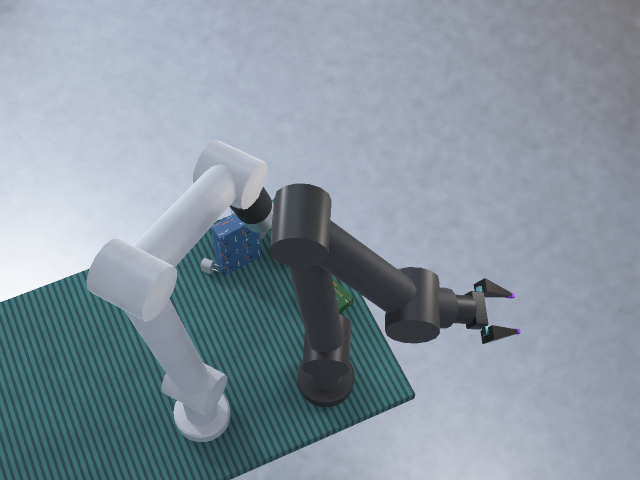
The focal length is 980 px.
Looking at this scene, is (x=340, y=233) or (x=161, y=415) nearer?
(x=340, y=233)

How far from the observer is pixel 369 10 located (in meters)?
3.763

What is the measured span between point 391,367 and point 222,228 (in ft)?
1.558

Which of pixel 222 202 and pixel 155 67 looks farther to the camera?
pixel 155 67

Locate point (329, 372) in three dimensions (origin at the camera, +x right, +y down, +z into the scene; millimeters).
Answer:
(19, 263, 1944)

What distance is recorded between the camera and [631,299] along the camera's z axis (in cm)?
313.7

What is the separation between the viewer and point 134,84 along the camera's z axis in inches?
140.37

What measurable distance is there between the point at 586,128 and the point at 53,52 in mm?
1968

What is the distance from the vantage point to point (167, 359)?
166.1cm

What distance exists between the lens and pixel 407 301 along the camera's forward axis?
1.642 metres

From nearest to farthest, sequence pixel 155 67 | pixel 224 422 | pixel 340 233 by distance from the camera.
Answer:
pixel 340 233
pixel 224 422
pixel 155 67

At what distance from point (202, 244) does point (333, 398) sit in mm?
497

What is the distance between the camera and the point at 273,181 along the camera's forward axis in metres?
3.355

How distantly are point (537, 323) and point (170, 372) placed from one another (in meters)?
1.654

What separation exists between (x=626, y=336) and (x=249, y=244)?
4.758 feet

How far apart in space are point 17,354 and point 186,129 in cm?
148.5

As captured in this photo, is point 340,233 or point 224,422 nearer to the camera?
point 340,233

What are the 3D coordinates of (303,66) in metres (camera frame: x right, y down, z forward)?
(-0.061, -0.641, 3.617)

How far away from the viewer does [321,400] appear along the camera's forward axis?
6.742 feet

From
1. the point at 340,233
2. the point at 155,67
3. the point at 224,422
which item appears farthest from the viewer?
the point at 155,67

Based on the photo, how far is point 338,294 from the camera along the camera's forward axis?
2.190 m

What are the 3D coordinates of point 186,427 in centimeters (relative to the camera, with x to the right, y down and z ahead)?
(-27.5, 38.7, 202.0)

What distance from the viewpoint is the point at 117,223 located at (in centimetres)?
326.2
